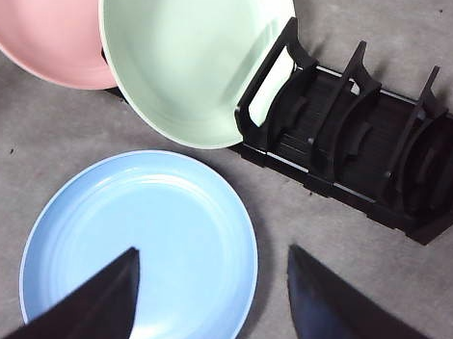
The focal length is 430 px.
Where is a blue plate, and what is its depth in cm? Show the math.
Position in the image: (161, 203)
Edges: (52, 198), (239, 330)
Size in pixels = √((239 - 52)² + (330 - 198)²) = 229 px
Physical size ≈ 19.2 cm
Depth = focal length × physical size / size in pixels = 430 × 19.2 / 229 = 36.1 cm
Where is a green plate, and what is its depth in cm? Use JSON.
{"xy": [196, 3], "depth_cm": 38.3}
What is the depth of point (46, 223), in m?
0.378
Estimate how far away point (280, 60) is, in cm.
41.6
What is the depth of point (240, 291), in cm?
34.6
